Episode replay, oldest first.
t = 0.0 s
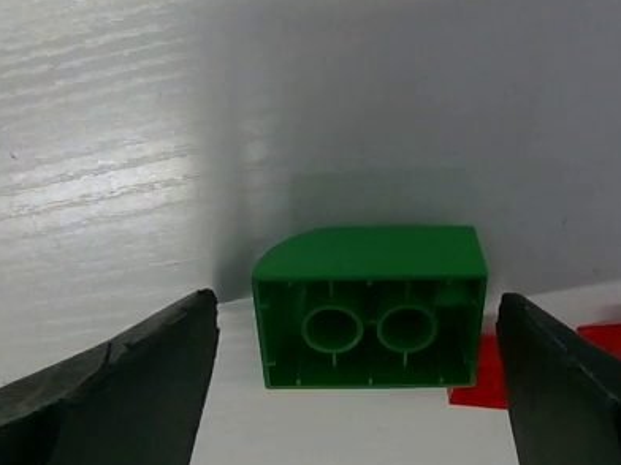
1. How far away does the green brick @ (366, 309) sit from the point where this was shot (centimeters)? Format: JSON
{"estimate_cm": 13}
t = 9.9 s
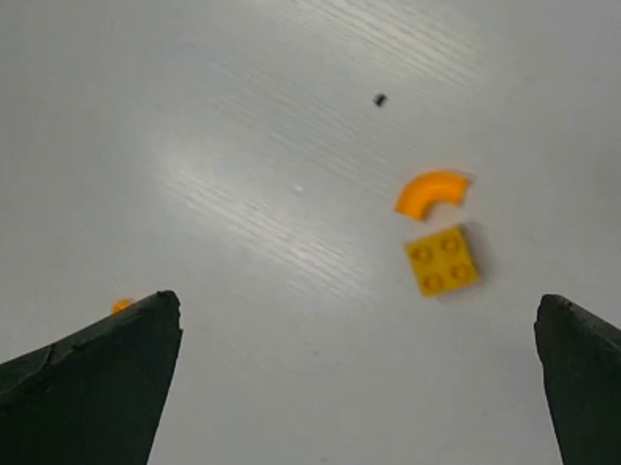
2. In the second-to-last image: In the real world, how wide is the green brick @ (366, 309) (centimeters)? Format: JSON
{"estimate_cm": 5}
